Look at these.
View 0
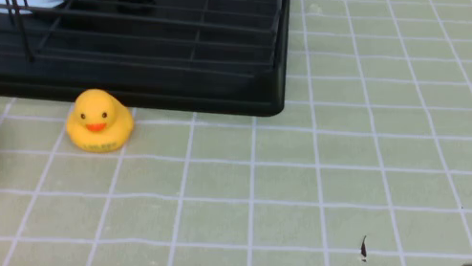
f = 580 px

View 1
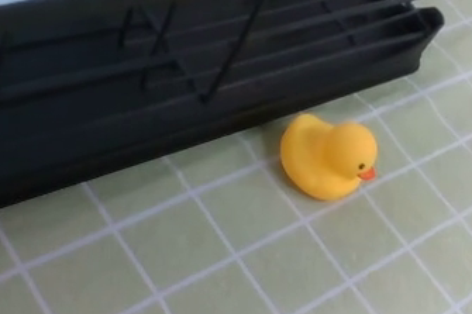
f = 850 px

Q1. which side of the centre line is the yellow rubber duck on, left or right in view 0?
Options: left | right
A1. left

